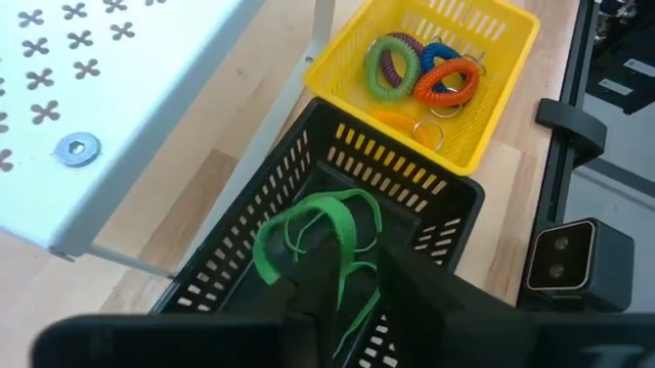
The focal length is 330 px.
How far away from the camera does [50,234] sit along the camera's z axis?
0.074 metres

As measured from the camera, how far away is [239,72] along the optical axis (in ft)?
0.857

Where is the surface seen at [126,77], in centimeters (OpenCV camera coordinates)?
(-5.6, -3.0, 9.0)

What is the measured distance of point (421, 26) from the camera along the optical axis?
0.281m

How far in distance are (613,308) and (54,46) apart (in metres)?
0.263

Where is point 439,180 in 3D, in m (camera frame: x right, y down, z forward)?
(0.064, -0.004, 0.194)

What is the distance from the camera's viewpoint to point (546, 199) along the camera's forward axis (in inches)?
9.94

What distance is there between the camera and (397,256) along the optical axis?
3.34 inches

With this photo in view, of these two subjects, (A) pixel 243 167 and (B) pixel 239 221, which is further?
(A) pixel 243 167

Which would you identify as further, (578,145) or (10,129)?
(578,145)

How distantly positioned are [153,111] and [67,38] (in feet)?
0.110

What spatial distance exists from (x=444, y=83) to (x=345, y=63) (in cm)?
8.6

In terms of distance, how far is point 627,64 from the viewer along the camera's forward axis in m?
0.479

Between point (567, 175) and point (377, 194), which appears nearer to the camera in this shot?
point (377, 194)

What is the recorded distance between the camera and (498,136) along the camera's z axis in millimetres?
268

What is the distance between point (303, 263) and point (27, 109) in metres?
0.080

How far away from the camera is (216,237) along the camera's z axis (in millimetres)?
159

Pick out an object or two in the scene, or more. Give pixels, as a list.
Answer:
- green rubber band (343,227)
